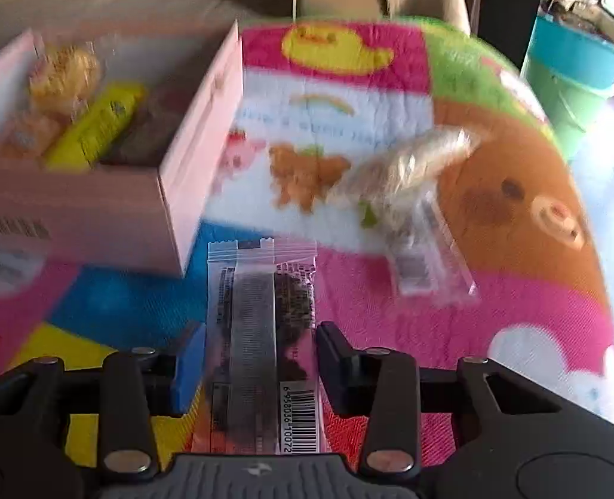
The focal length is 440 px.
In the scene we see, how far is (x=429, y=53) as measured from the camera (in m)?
0.444

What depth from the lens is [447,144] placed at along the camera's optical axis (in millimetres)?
294

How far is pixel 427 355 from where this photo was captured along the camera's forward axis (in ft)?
0.686

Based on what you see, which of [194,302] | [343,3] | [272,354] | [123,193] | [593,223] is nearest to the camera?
[272,354]

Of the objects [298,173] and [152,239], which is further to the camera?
[298,173]

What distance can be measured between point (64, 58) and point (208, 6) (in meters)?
0.550

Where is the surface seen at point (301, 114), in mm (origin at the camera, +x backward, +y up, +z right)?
(-344, 107, -3)

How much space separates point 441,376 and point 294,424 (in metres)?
0.049

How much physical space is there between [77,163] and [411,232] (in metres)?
0.202

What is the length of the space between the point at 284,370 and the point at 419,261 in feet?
0.442

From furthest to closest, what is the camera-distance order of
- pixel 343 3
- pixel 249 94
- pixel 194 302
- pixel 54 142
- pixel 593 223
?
pixel 593 223
pixel 343 3
pixel 249 94
pixel 54 142
pixel 194 302

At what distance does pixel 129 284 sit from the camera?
0.224 m

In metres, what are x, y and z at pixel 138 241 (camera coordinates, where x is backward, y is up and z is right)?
(-0.211, 0.004, -0.084)

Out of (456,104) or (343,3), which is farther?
(343,3)

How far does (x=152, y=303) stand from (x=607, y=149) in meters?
1.799

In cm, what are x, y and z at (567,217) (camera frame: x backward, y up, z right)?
(-28.6, 2.0, 19.2)

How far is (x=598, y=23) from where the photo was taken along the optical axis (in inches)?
96.29

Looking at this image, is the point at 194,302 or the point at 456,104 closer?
the point at 194,302

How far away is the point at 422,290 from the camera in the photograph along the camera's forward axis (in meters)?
0.230

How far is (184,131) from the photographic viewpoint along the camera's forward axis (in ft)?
0.688

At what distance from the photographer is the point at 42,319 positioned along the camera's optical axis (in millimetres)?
201

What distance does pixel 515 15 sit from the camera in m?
1.024

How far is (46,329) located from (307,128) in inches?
9.11
